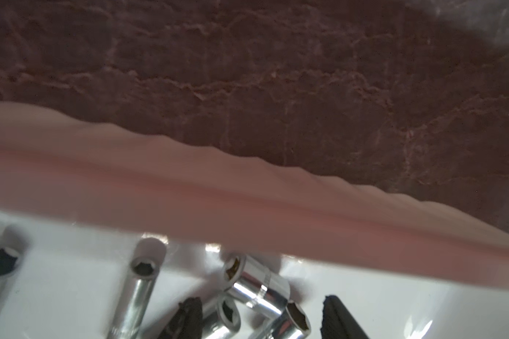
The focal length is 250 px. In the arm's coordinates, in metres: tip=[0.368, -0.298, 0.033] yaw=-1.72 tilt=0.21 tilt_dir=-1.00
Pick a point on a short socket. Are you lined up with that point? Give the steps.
Short socket: pixel (280, 335)
Where the gripper would land: (260, 302)
Error right in the picture ≈ 0.010 m
Error up in the picture ≈ -0.023 m
Picture right, in the arm's axes = (cos(yaw), sin(yaw)) = (cos(-1.72), sin(-1.72)) = (-0.149, -0.989)
Picture up, in the arm's axes = (-sin(yaw), cos(yaw)) = (0.989, -0.149)
Move = error right * picture right + error up * picture up = 0.010 * (-0.149, -0.989) + (-0.023) * (0.989, -0.149) = (-0.024, -0.006) m
New position = tip + move = (0.368, -0.298) + (-0.024, -0.006) = (0.344, -0.304) m
Length of the move = sqrt((-0.024)^2 + (-0.006)^2) = 0.025 m
Lined up (within 0.02 m)? 0.025 >= 0.02, so no
